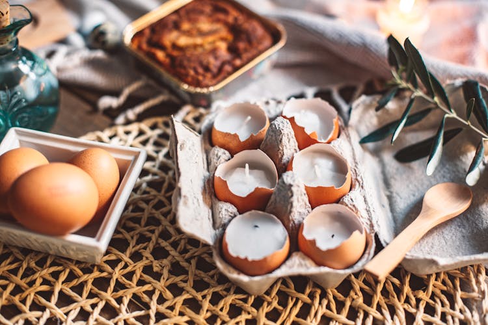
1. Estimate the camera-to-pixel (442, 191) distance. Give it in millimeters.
535 millimetres
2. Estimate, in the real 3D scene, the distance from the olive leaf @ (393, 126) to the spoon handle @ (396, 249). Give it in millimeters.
119 millimetres
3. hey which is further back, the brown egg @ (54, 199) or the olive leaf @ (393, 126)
the olive leaf
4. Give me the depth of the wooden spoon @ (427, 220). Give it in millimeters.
511 millimetres
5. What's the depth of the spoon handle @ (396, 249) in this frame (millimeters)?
483 millimetres
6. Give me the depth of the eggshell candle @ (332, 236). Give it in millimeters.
480 millimetres
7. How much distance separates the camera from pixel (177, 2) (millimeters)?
700 millimetres
